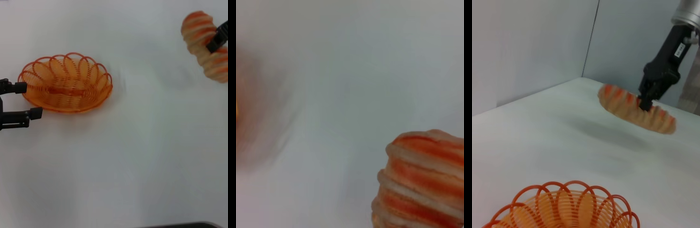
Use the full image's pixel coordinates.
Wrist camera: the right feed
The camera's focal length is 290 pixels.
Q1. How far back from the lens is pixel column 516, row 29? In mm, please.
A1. 540 mm

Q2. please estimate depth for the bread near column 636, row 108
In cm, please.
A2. 48.8 cm

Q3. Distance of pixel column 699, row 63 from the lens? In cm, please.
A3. 478.9 cm

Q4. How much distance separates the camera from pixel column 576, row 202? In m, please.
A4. 0.326 m

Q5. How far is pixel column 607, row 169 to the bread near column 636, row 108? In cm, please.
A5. 11.4 cm

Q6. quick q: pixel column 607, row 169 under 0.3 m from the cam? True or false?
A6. false

